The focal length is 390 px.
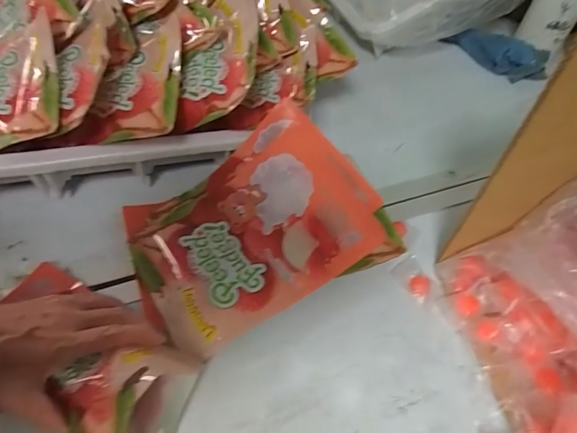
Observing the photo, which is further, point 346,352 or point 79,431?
point 346,352

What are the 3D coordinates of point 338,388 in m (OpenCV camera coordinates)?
(0.046, 0.158, 0.360)

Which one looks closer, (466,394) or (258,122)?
(466,394)

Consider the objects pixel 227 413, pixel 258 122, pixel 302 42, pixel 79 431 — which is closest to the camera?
pixel 79 431

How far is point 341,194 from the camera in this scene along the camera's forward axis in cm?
41.4

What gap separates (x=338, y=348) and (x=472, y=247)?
167mm

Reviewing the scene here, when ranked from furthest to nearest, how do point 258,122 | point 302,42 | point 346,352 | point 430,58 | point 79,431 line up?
point 430,58 > point 302,42 > point 258,122 > point 346,352 > point 79,431

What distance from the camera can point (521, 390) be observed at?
345 millimetres

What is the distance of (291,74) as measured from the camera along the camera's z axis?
0.475 m

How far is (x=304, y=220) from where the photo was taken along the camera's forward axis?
1.377ft

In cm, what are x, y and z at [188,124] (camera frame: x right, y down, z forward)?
(-10.7, -9.8, 42.1)

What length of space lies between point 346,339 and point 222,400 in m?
0.129

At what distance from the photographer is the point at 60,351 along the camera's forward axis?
0.287 meters

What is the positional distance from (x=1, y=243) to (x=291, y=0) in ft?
1.607

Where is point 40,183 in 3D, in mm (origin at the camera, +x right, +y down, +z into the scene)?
(-272, -36, 429)

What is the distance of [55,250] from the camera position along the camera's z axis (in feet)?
1.436

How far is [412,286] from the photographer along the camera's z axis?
0.414m

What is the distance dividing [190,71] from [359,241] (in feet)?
0.869

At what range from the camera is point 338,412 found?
34.9 centimetres

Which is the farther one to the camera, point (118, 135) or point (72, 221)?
point (72, 221)

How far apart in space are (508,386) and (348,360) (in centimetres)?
14.2

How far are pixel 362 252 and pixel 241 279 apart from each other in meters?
0.125

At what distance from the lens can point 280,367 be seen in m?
0.364
